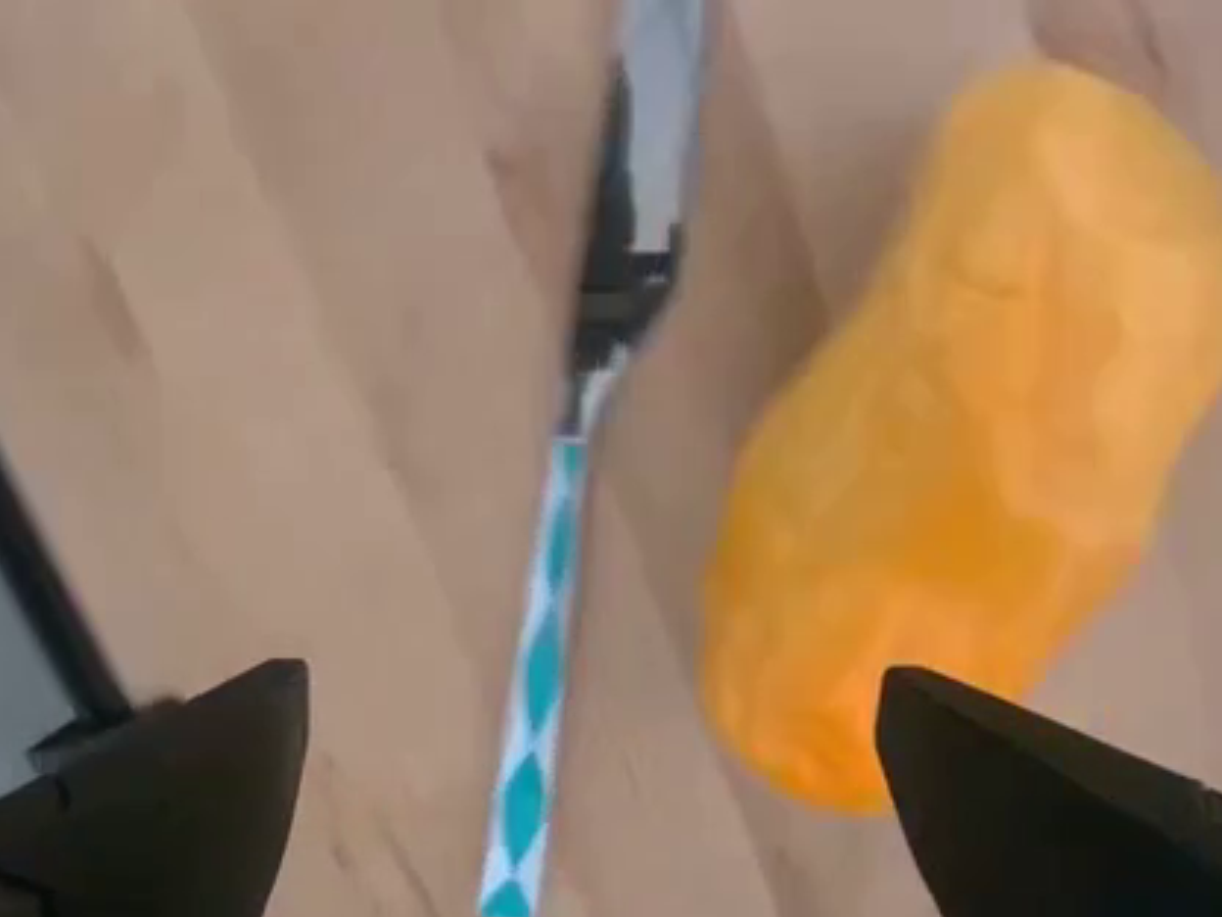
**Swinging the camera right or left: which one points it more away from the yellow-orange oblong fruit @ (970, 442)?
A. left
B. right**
A. left

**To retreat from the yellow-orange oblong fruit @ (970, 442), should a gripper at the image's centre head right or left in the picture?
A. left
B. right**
A. left

